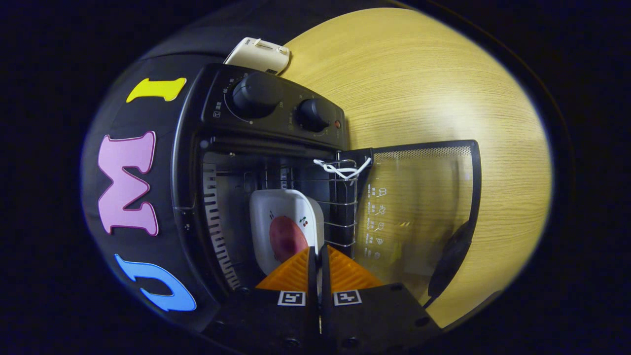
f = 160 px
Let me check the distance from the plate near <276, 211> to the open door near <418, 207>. 17.3 cm.
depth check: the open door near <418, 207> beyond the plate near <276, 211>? No.
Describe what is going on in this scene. A gripper with orange fingers is reaching towards a black toaster oven whose door is open. A white dish with something reddish on it sits at the oven's opening. The oven stands on a light wooden surface, and colourful letters are stuck on its dark side.
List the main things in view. Toaster oven, dish, gripper, foam-like letters, wooden surface
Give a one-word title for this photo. Kitchen
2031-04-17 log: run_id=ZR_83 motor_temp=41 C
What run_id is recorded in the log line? The run_id recorded is ZR_83.
